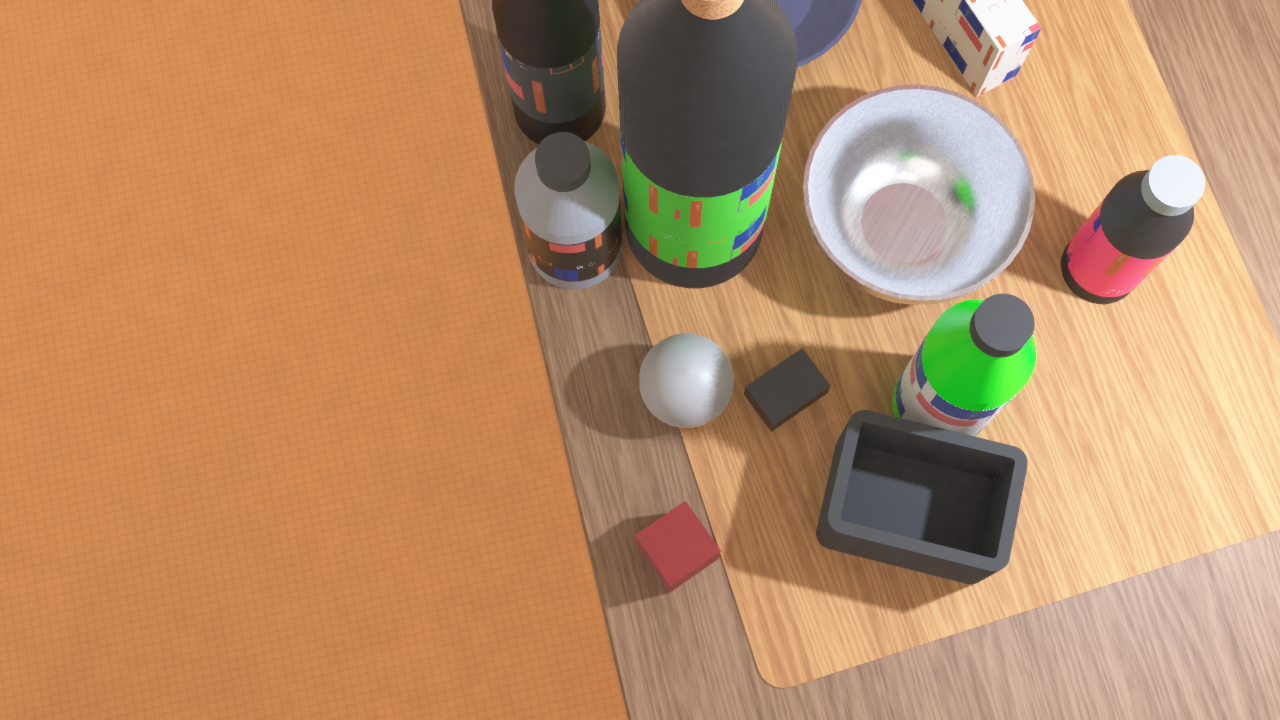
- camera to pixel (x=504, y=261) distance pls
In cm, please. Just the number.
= 185.8
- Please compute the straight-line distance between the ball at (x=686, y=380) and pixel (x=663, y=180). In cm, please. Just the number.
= 13.6
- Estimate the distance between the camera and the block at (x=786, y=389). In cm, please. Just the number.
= 89.7
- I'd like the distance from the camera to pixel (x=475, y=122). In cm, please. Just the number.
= 190.8
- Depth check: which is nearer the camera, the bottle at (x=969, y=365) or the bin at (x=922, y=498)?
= bottle
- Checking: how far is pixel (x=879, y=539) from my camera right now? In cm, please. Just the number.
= 82.9
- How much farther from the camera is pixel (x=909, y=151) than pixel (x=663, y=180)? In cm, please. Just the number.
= 16.8
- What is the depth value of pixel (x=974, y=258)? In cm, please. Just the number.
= 92.0
